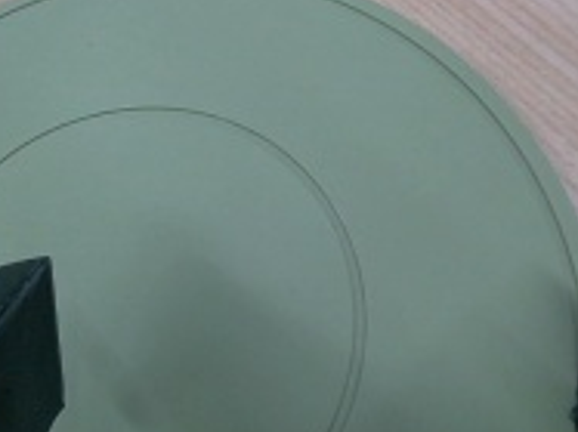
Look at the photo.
Find the real distance, not the image one, between the point at x=520, y=276 and the point at x=115, y=418. [cm]

Looks like 6.2 cm.

Measure the point at x=369, y=208 to the point at x=394, y=325, straight line. [cm]

Somewhere around 2.8 cm.

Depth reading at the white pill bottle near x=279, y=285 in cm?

This photo doesn't show any white pill bottle.

Find the top plate and give the pixel.

x=199, y=158

